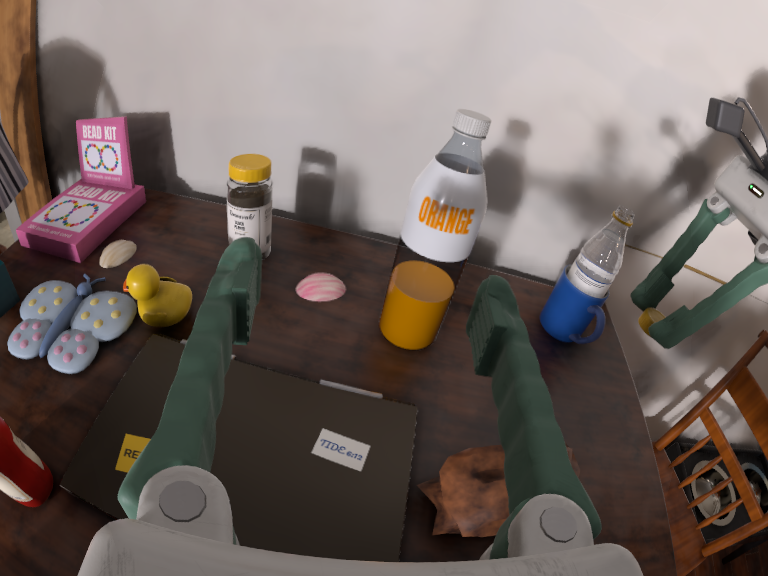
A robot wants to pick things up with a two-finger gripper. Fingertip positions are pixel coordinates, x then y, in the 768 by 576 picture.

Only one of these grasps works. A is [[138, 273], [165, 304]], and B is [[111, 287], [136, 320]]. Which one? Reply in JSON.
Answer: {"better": "A", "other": "slips"}

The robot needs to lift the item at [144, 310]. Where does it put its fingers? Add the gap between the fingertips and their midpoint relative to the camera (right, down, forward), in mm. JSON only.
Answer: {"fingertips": [[118, 308], [167, 273]], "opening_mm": 81, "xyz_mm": [-293, 3, 418]}

